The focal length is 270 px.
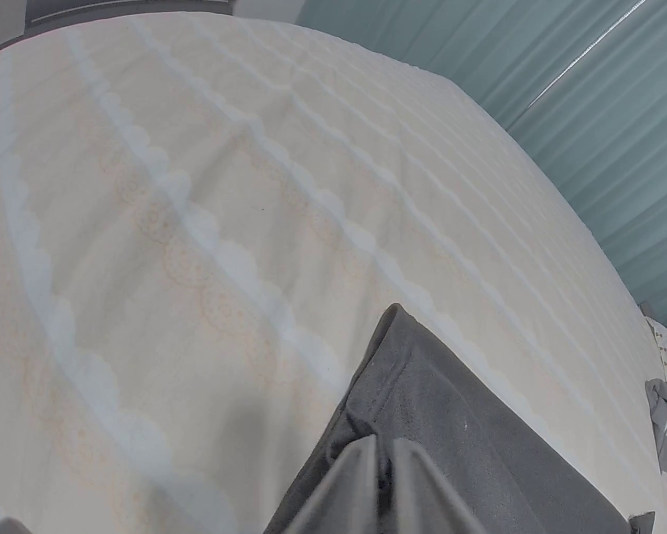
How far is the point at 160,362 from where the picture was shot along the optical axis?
9.4 centimetres

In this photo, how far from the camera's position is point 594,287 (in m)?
0.420

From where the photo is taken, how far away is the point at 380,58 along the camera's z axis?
1.903ft

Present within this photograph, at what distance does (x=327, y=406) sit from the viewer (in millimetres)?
109

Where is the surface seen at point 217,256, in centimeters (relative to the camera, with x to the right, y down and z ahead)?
(-5.6, -0.6, 12.9)

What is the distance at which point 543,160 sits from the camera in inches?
45.24

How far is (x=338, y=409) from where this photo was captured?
0.360ft

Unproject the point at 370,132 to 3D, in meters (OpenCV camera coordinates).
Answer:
(0.035, -0.143, 0.276)

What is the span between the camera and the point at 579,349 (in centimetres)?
23.8

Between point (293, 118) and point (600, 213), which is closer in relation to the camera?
point (293, 118)

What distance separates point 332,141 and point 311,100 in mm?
76

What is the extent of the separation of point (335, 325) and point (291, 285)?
2.9 cm

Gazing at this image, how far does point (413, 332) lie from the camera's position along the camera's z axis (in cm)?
14.2

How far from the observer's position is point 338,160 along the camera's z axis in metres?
0.216

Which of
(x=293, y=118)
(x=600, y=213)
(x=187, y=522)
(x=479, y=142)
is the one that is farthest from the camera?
(x=600, y=213)

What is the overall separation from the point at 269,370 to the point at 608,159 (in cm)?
171.8

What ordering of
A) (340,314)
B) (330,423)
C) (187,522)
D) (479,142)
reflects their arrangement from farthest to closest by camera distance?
(479,142)
(340,314)
(330,423)
(187,522)

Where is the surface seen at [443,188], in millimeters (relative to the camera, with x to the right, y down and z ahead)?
(117, -89, 280)

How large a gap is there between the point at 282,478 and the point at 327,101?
1.061ft

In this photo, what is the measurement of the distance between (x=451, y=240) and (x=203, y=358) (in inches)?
8.16

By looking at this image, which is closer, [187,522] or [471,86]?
[187,522]

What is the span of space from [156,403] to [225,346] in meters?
0.035

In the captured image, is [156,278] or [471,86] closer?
[156,278]
